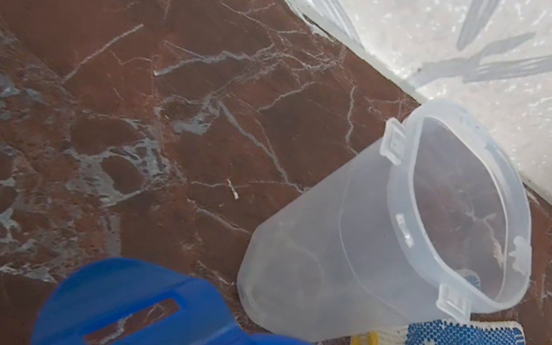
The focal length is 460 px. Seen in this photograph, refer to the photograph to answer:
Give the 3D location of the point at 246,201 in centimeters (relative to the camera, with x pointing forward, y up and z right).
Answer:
(28.6, -1.7, -1.5)

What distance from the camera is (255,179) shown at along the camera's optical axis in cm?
29.5

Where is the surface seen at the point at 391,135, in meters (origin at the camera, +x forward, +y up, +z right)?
(0.164, 0.012, 0.042)

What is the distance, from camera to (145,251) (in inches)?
9.58

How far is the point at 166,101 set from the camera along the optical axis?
0.284 meters

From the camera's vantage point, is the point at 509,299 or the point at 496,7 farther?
the point at 496,7

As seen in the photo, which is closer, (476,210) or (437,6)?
(476,210)

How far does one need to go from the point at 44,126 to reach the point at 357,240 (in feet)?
0.519

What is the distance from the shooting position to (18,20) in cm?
25.8

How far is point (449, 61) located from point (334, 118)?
15.5cm

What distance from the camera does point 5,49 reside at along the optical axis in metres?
0.249

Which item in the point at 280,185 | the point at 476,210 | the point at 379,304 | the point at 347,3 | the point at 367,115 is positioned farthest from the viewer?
the point at 347,3

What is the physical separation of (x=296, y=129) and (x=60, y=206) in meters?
0.153

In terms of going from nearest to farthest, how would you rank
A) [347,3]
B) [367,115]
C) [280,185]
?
[280,185], [367,115], [347,3]

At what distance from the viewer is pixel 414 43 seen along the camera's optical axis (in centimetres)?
42.3

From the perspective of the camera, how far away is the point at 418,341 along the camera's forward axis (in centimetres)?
30.9

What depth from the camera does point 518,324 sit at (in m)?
0.392

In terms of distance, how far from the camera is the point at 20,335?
8.05 inches

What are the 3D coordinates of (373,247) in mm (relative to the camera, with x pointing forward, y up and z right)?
(166, -26, 37)

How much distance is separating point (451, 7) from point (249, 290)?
285mm

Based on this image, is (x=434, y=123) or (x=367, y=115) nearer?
(x=434, y=123)

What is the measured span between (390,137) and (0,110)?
17.6 cm

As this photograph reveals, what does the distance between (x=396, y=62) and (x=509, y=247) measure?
0.285 m
